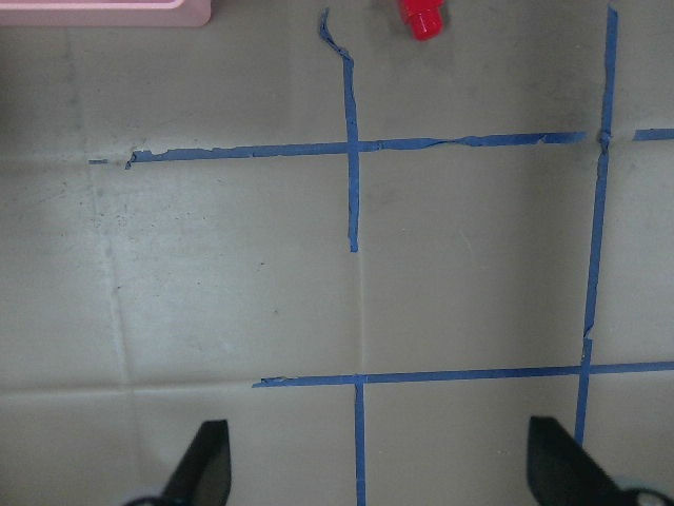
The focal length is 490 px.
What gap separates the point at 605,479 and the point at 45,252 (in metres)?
0.515

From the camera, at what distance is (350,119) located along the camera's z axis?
1.495 feet

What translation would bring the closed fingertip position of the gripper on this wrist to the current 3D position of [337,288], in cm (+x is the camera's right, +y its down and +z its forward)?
(-1.3, -2.2, 33.4)

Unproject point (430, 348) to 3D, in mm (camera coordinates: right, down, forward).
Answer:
(95, 99, 509)

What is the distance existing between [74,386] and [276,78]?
0.381 meters

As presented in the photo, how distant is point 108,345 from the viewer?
1.665 feet

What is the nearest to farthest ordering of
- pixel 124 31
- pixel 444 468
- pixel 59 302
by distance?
1. pixel 124 31
2. pixel 59 302
3. pixel 444 468

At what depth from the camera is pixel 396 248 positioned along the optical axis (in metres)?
0.485

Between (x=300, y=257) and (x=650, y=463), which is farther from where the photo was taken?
(x=650, y=463)

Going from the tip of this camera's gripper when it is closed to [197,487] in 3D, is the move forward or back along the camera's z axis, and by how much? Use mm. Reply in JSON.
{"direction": "back", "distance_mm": 46}

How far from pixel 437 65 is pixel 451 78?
0.67 inches

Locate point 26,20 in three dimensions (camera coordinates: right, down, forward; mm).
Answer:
(-269, -200, 418)

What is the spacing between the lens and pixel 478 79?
44.8 cm

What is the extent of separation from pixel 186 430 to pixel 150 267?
0.185m

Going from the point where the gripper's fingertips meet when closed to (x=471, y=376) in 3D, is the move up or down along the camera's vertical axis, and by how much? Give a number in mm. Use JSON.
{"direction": "down", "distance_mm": 73}

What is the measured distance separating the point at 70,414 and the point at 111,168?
272 mm

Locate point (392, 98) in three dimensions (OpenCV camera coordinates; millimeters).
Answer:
(49, -142, 451)

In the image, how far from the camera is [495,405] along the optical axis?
0.525 meters

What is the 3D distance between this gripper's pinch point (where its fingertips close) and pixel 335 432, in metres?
0.397

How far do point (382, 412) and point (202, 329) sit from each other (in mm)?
210

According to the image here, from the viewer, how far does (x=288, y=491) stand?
0.549 m

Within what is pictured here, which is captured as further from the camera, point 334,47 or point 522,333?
point 522,333

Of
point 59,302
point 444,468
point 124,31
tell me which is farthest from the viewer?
point 444,468

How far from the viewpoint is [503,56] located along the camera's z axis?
44.3 centimetres

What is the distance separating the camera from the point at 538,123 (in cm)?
45.7

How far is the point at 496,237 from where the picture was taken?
1.583ft

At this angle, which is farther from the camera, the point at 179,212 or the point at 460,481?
the point at 460,481
